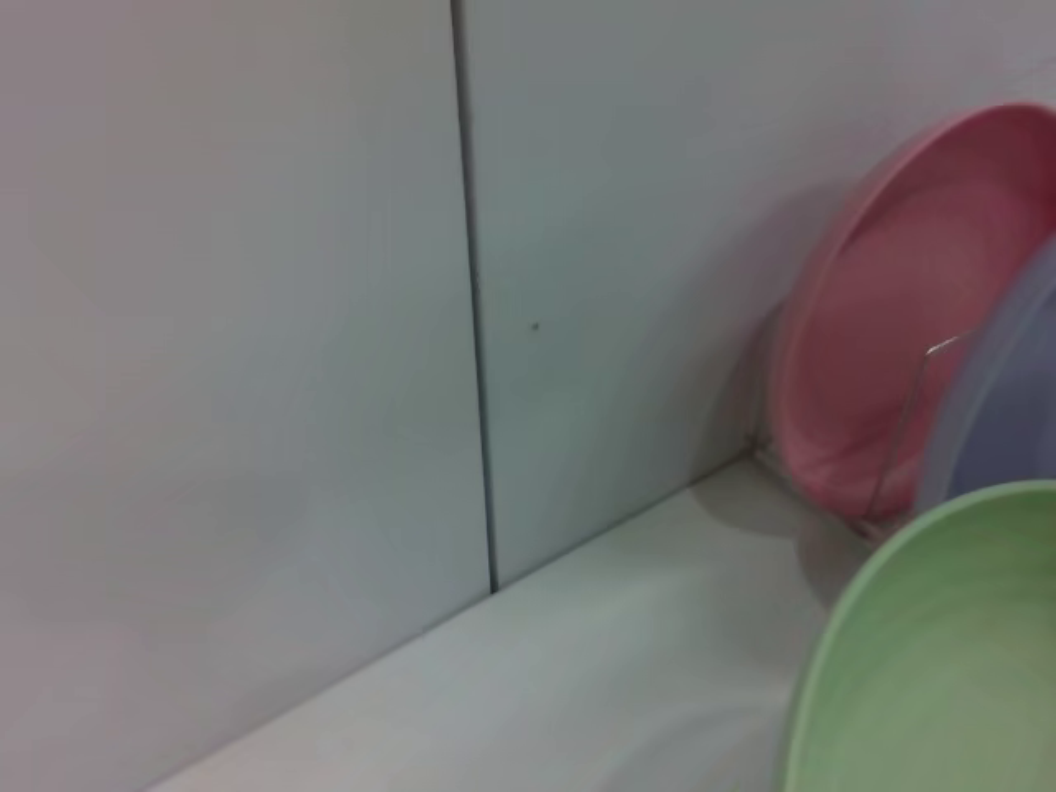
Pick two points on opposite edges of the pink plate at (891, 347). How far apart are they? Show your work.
Physical span ≈ 18.6 cm
Opposite edges: (801, 491), (1008, 104)
Span in the image = √((1008 - 801)² + (491 - 104)²) = 439 px
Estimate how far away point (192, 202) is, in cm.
30.1
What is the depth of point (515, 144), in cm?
36.0
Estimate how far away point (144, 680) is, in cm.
37.6
